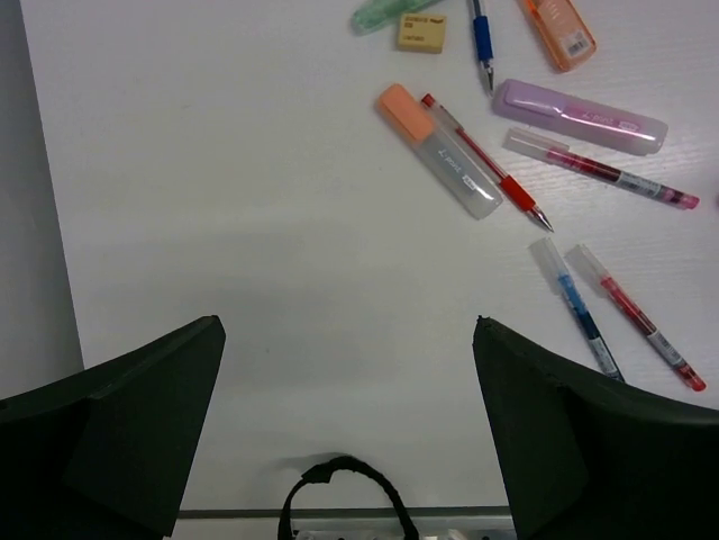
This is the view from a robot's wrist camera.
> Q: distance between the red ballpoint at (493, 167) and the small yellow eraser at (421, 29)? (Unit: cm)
10.9 centimetres
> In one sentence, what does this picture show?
It shows a gripper's view of a white table with pens, highlighters and other stationery scattered on it.
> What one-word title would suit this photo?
Stationery
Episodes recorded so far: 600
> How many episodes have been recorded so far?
600 episodes
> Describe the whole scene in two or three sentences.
Several pens, highlighters and a small yellowish block that looks like an eraser are scattered over the upper and right parts of a white tabletop. Two dark gripper fingers reach in from the lower left and lower right, with a black cable looping up between them. The left side of the table is mostly empty.
